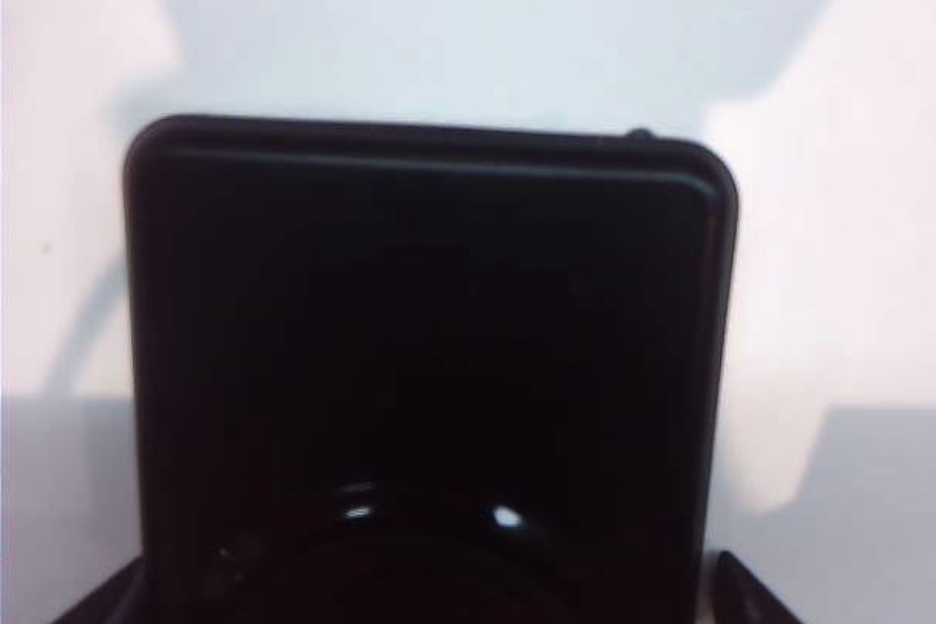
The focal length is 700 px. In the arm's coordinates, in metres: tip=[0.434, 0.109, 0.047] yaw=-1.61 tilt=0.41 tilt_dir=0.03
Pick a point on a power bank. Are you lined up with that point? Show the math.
Power bank: at (425, 390)
Going straight down, the gripper lands at: (437, 566)
Error right in the picture ~ 0.000 m
Error up in the picture ~ 0.027 m
Picture right, in the arm's axes = (cos(yaw), sin(yaw)) = (cos(-1.61), sin(-1.61)) = (-0.039, -0.999)
Picture up, in the arm's axes = (-sin(yaw), cos(yaw)) = (0.999, -0.039)
Move = error right * picture right + error up * picture up = 0.000 * (-0.039, -0.999) + 0.027 * (0.999, -0.039) = (0.027, -0.001) m
New position = tip + move = (0.434, 0.109) + (0.027, -0.001) = (0.461, 0.108) m
Distance to move = sqrt(0.027**2 + (-0.001)**2) = 0.027 m
Lined up (within 0.02 m)? 0.027 >= 0.02, so no
